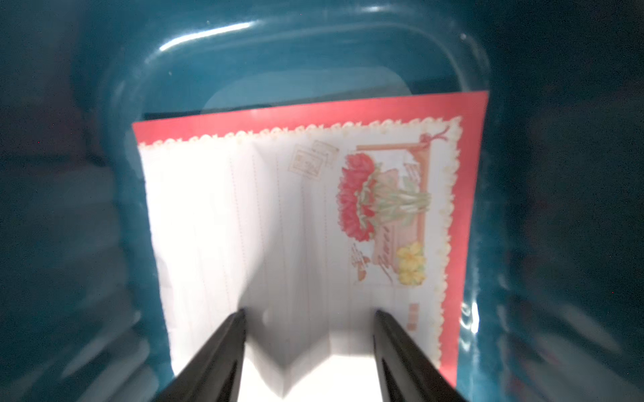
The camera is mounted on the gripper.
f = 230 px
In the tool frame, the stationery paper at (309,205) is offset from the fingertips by 0.2 cm left, 4.8 cm up and 1.1 cm forward.
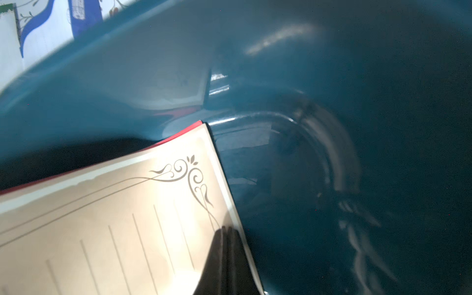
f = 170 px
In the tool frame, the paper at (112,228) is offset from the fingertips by 5.6 cm left, 2.0 cm up and 1.0 cm back.
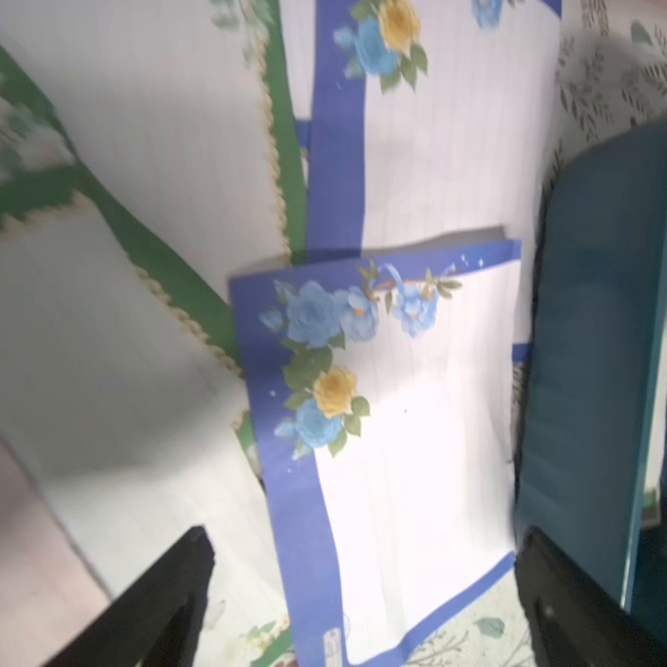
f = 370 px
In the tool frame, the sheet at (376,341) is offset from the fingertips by 0.5 cm right, 2.1 cm up and 6.4 cm forward.
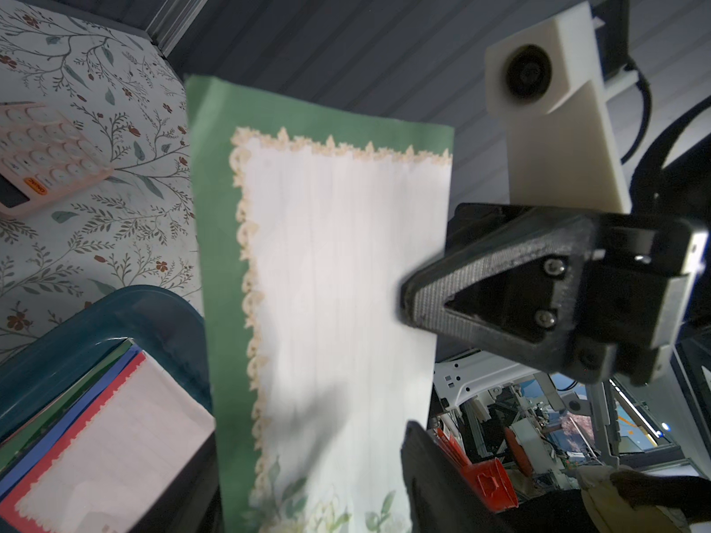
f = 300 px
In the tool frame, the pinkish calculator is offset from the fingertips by 26.3 cm left, 5.4 cm up and 20.8 cm forward.
